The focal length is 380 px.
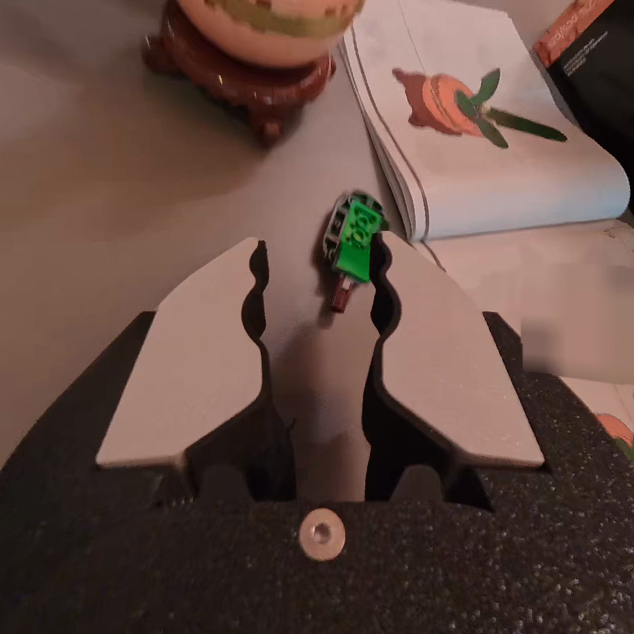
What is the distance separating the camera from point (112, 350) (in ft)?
0.275

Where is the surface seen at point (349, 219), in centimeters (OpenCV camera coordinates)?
(1.5, -4.7, 17.4)

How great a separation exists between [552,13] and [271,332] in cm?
40.5

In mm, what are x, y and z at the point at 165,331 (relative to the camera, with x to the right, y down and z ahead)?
(-34, 2, 88)

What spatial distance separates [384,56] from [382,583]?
0.267 metres

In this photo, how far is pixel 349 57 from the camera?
214mm

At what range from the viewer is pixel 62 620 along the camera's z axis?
4.7 centimetres

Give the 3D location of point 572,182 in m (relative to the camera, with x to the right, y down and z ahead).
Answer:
(0.159, -0.085, 0.225)

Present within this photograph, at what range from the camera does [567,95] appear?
0.278m

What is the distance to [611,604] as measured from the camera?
0.157 feet

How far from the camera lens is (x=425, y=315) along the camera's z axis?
0.298 feet

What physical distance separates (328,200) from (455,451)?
14.4cm

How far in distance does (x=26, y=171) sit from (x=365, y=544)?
170 millimetres

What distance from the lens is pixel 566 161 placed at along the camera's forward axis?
231mm

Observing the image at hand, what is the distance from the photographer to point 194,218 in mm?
159

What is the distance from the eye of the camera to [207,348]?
0.084 metres
